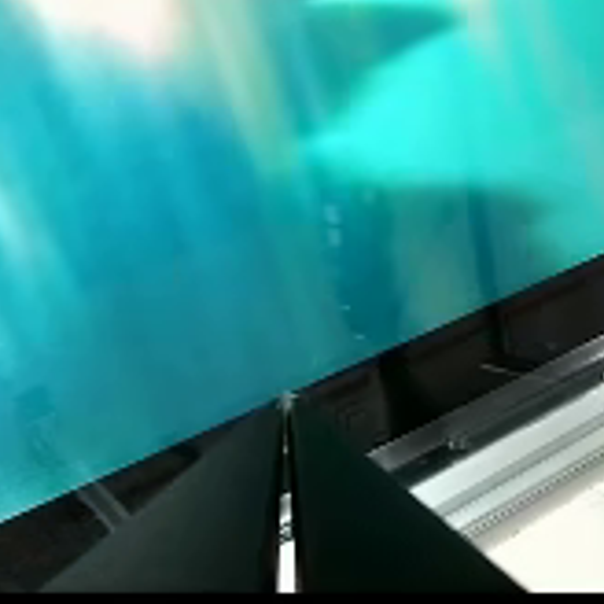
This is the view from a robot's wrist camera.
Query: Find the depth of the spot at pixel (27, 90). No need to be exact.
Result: approximately 12 in
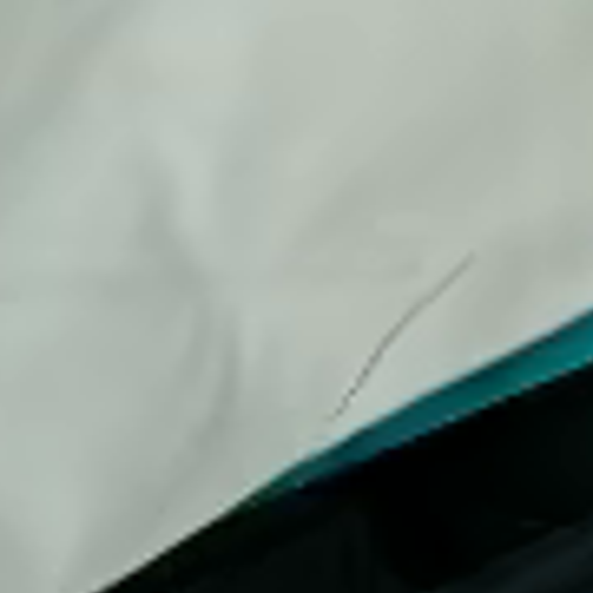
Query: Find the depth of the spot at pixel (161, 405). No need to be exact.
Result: approximately 14 in
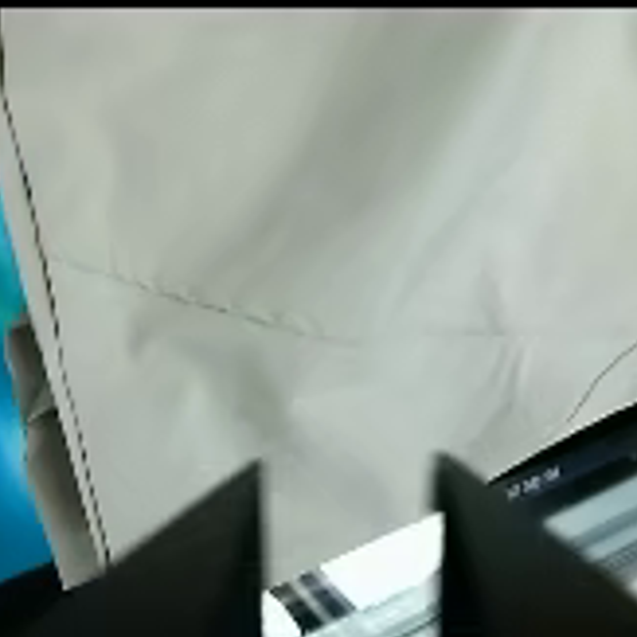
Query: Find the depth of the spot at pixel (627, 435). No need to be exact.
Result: approximately 17 in
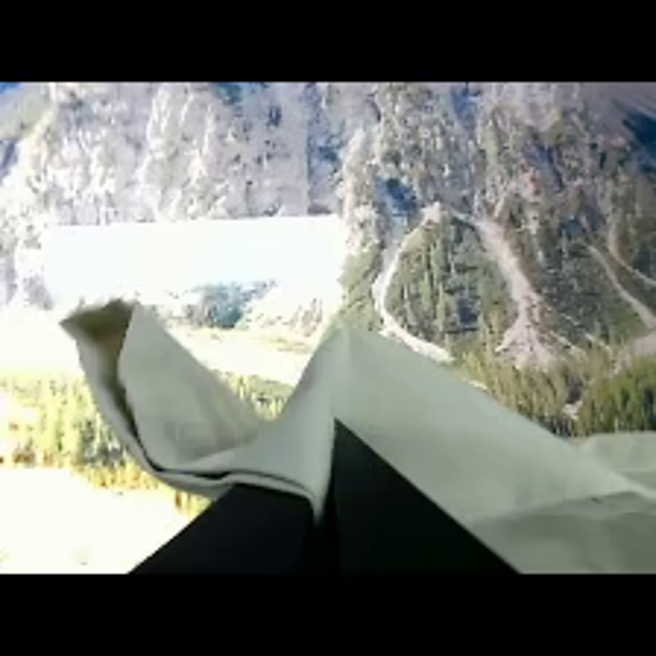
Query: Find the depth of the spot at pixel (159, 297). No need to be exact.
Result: approximately 15 in
